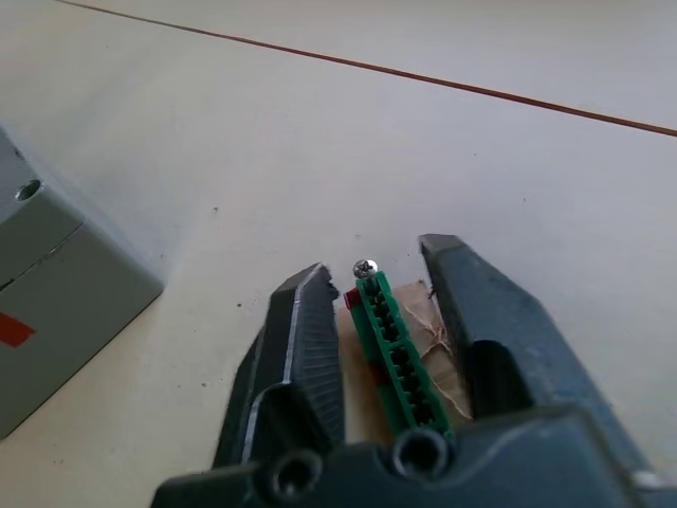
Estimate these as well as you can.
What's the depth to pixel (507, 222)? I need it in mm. 119
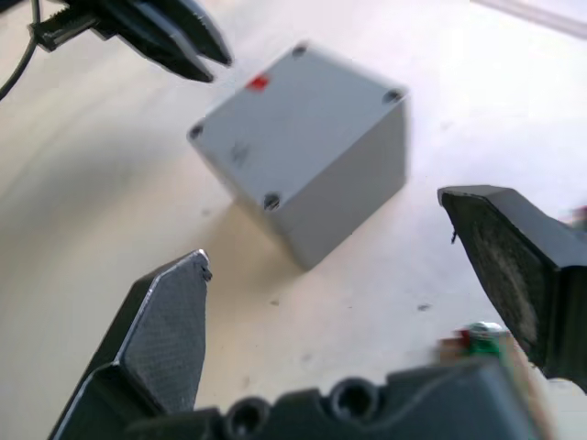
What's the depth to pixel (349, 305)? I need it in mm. 166
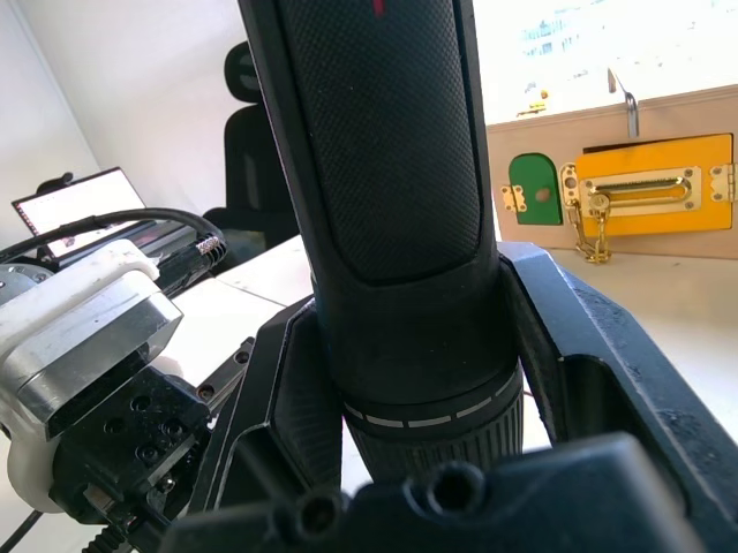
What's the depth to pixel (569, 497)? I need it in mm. 45
